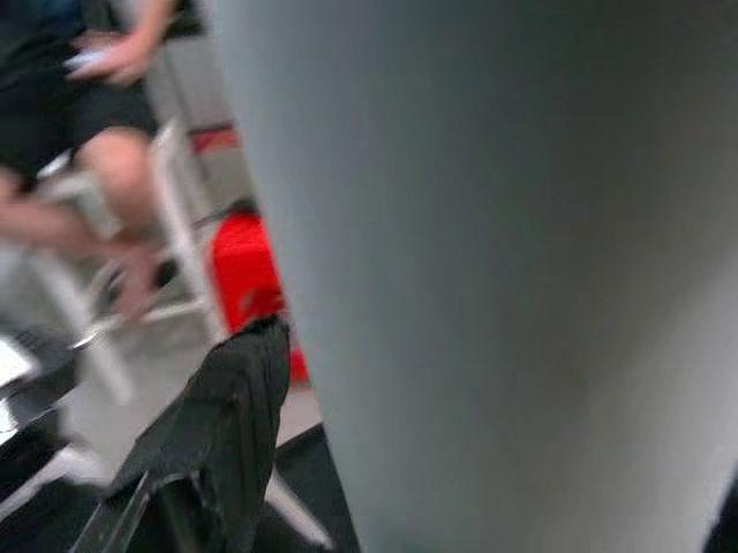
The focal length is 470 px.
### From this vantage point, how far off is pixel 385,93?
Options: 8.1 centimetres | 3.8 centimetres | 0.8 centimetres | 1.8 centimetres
3.8 centimetres

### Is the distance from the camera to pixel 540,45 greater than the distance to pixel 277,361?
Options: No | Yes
No

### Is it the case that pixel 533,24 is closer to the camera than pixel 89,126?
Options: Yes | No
Yes

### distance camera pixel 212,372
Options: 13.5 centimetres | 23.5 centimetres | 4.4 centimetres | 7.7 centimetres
7.7 centimetres

